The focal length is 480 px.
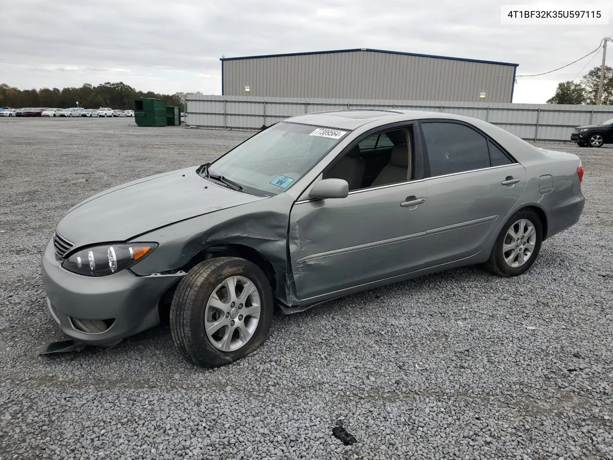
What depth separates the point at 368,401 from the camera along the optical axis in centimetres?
275

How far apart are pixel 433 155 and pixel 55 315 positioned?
9.96ft

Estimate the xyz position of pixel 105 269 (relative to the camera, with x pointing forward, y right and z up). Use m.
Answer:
(2.83, -1.18, -0.23)

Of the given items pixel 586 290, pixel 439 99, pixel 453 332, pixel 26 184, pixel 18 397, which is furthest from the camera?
pixel 439 99

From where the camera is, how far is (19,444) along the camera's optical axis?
2348mm

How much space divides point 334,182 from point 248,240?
69 cm

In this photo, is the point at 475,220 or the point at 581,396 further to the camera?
the point at 475,220

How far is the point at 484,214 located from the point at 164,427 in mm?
3070

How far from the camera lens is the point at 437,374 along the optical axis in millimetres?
3035

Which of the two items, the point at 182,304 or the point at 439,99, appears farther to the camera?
the point at 439,99

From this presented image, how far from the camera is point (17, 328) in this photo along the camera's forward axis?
137 inches

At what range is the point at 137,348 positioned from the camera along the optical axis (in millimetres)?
3268

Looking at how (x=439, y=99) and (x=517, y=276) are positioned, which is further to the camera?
(x=439, y=99)

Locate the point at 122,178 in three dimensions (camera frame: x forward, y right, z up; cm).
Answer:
(1005, -381, 107)

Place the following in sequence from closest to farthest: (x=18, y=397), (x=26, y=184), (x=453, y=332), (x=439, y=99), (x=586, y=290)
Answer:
(x=18, y=397) < (x=453, y=332) < (x=586, y=290) < (x=26, y=184) < (x=439, y=99)

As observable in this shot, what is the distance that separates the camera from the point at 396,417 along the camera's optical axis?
2.62 metres

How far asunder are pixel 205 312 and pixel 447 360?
161cm

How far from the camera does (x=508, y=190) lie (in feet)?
14.2

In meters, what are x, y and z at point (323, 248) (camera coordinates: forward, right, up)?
(3.37, 0.12, -0.13)

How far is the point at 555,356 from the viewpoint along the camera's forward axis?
10.7 feet

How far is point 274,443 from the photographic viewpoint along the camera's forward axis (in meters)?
2.41

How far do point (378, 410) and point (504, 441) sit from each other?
25.6 inches

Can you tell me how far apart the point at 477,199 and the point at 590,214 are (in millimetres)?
4687
